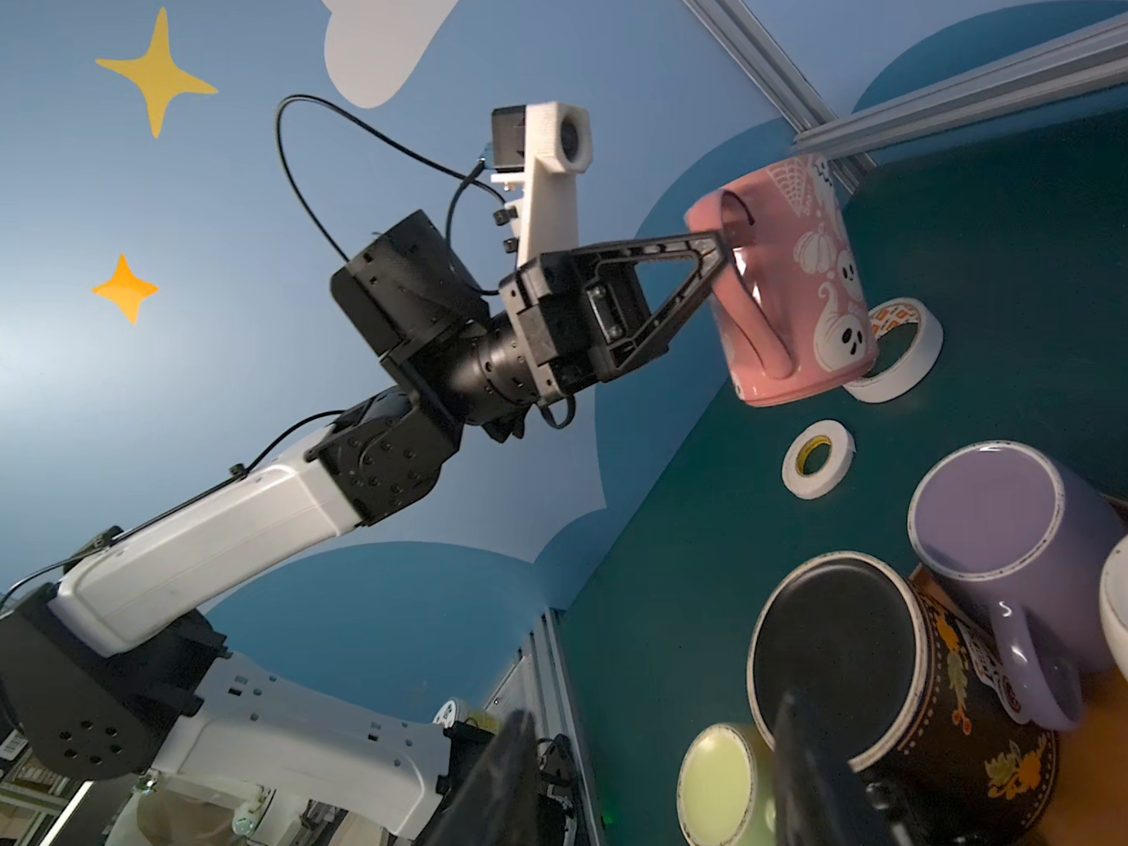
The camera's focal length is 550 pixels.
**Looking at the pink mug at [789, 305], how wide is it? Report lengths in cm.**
roughly 8 centimetres

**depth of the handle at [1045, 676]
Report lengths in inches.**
The handle at [1045, 676] sits about 10 inches away.

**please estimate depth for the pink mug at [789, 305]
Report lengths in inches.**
About 11 inches.

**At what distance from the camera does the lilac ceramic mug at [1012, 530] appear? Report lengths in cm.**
The lilac ceramic mug at [1012, 530] sits about 26 centimetres away.

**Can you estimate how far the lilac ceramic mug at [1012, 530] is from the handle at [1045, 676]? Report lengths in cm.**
Estimated: 6 centimetres.

